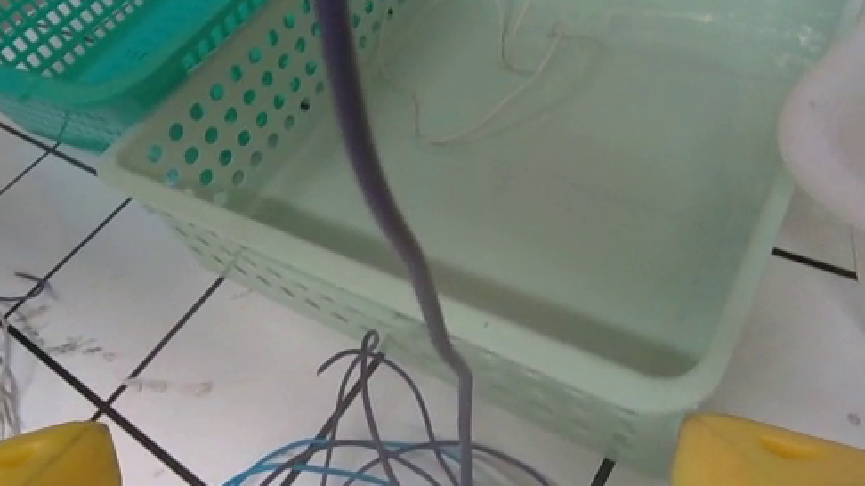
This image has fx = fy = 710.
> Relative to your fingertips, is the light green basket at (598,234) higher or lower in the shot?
higher
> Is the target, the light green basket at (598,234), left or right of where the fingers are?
right
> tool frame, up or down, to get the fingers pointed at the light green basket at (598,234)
down
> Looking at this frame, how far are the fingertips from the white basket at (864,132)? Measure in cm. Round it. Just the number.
19
